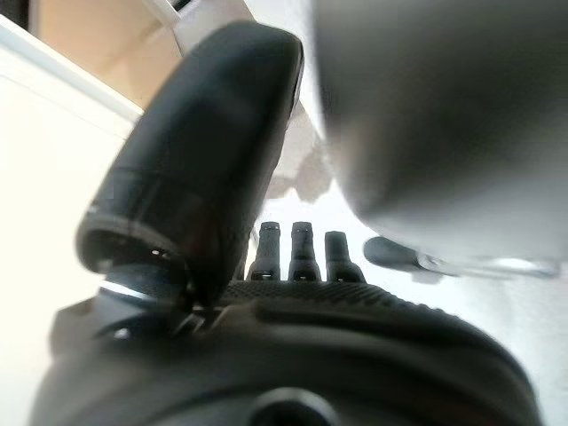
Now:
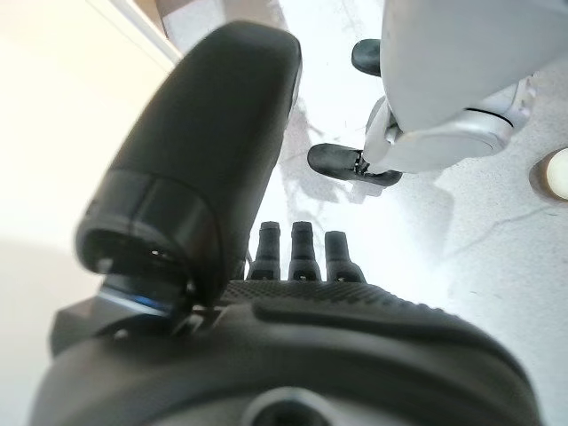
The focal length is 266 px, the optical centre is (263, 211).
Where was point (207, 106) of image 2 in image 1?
on the gripper
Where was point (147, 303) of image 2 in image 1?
moved
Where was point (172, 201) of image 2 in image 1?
on the gripper
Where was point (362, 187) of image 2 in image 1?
[407, 274]
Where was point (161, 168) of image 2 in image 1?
on the gripper
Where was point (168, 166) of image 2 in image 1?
on the gripper
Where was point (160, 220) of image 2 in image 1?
on the gripper
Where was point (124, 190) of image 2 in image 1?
on the gripper
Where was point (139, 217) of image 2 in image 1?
on the gripper
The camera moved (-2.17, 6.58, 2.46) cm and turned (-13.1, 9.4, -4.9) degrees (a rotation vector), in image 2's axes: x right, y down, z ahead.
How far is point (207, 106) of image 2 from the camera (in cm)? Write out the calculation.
Same point in image 1: it moves with the camera, so can't triangulate
Estimated depth ≈ 6.0 cm
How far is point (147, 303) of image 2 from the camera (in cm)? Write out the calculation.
Same point in image 1: it moved, so can't triangulate
Estimated depth ≈ 5.8 cm
